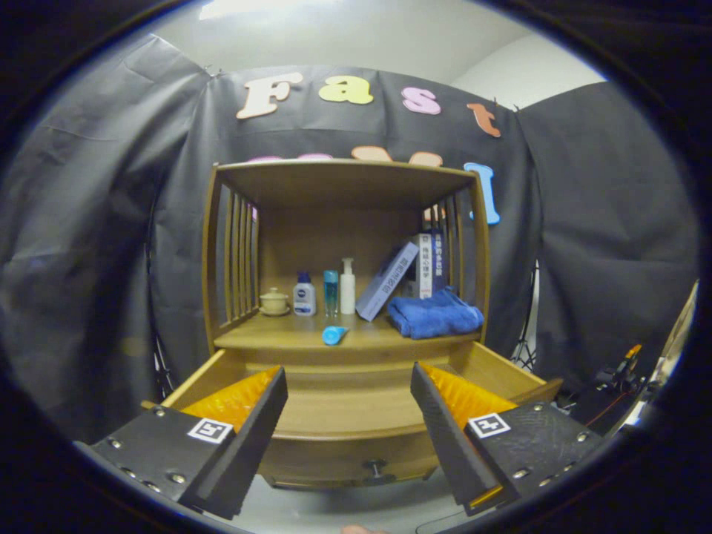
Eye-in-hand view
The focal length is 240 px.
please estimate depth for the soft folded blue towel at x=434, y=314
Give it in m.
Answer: 0.421 metres.
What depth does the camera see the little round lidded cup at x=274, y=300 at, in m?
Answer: 0.614 metres.
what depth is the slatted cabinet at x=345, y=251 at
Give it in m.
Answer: 0.735 metres.
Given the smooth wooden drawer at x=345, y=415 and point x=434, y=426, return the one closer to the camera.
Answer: Point x=434, y=426.
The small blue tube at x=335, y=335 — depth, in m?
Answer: 0.389 metres.
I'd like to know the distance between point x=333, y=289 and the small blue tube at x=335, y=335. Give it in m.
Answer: 0.275 metres.
